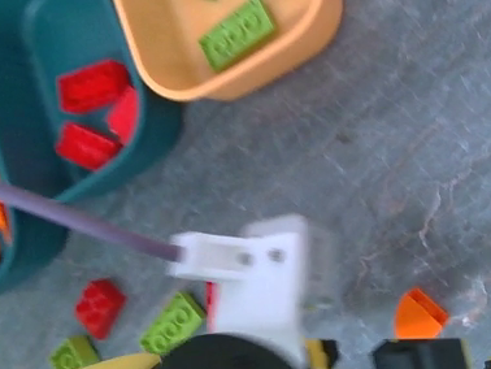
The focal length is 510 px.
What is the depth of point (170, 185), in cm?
44.4
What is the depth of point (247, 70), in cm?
34.4
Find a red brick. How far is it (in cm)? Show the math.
Location: (96, 304)
Opposite edges: (87, 330), (112, 281)
Size in pixels = √((112 - 87)² + (330 - 281)²) = 55 px
Physical size ≈ 4.7 cm
Distance = focal length × physical size / size in pixels = 510 × 4.7 / 55 = 43.6 cm
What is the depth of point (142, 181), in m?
0.457
